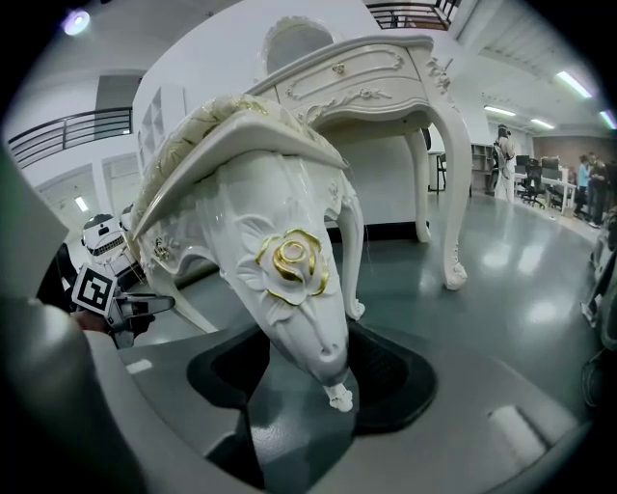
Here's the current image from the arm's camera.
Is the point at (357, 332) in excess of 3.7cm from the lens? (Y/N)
Y
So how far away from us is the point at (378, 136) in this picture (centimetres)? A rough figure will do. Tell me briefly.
I'd say 55cm.
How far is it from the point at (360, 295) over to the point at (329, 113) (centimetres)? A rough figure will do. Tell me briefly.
Somewhere around 54cm.
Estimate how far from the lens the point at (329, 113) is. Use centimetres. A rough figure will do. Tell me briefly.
Looks like 30cm.
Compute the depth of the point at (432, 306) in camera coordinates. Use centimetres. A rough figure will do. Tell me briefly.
Depth: 32cm.
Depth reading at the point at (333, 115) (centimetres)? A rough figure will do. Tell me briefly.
Estimated at 30cm.
